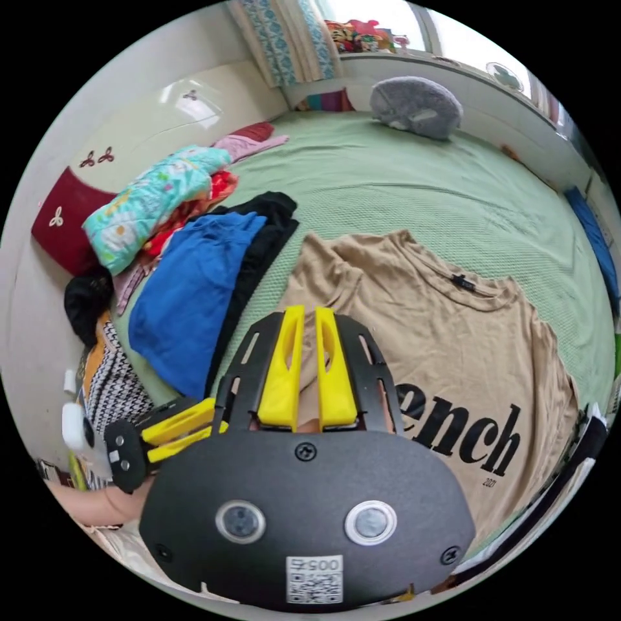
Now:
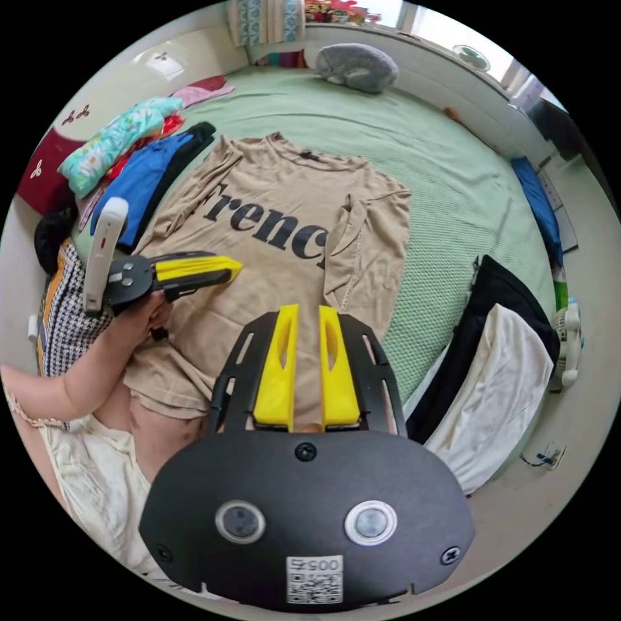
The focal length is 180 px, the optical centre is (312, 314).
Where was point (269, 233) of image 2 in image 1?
[435, 436]
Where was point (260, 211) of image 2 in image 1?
[420, 399]
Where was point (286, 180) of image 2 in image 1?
[445, 334]
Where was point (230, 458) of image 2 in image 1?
on the gripper
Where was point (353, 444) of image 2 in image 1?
on the gripper
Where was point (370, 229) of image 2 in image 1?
[529, 406]
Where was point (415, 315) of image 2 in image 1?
out of view
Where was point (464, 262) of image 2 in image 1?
out of view
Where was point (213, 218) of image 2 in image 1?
hidden
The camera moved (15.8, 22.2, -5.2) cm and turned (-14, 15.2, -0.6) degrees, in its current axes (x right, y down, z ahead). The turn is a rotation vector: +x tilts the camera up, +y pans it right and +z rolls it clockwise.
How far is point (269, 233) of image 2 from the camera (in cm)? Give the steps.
Match in image 1: (435, 436)
Lens distortion: too large to triangulate
Depth ≈ 26.0 cm
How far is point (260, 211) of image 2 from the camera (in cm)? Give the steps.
Match in image 1: (420, 399)
Lens distortion: too large to triangulate
Depth ≈ 26.6 cm
